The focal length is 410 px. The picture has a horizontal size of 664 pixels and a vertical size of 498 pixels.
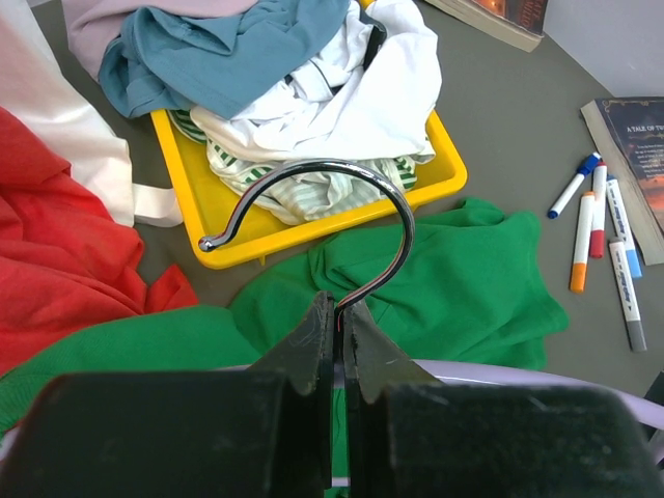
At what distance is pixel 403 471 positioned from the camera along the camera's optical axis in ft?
0.097

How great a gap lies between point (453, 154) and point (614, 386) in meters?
0.280

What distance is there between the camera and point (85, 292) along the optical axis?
0.241m

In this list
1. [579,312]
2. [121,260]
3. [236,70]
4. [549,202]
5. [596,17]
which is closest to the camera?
[121,260]

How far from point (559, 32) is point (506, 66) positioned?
12.6cm

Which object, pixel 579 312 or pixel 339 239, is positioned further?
pixel 579 312

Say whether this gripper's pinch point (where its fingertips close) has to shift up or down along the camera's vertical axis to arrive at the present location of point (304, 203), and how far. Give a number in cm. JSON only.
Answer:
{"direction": "up", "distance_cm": 5.8}

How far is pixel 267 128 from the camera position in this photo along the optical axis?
342 mm

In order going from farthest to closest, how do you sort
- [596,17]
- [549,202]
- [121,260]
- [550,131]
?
[596,17]
[550,131]
[549,202]
[121,260]

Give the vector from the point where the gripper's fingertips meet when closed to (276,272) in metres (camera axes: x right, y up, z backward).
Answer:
(-0.055, -0.001, -0.211)

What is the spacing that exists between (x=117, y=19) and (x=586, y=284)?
50.7 cm

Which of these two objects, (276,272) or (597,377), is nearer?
(276,272)

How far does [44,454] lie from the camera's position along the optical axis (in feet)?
0.099

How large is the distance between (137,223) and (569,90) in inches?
21.06

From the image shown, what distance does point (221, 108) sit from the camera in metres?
0.335

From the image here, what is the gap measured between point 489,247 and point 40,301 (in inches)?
13.35

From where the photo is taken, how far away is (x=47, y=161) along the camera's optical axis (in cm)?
25.7

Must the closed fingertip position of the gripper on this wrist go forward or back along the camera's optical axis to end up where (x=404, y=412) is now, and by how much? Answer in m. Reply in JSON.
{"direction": "back", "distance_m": 0.117}

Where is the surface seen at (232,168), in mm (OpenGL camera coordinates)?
(-95, 73, -367)

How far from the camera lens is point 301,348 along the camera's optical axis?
0.093 meters

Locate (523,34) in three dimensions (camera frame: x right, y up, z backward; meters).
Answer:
(0.238, 0.275, -0.512)

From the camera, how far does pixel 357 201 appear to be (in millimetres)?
355

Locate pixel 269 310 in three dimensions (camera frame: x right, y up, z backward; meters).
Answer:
(-0.057, -0.051, -0.338)

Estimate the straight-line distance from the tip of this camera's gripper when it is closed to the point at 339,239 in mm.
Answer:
206

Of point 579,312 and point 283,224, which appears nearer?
point 283,224

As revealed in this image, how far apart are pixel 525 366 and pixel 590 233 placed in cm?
18.0

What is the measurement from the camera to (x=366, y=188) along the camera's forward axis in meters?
0.358
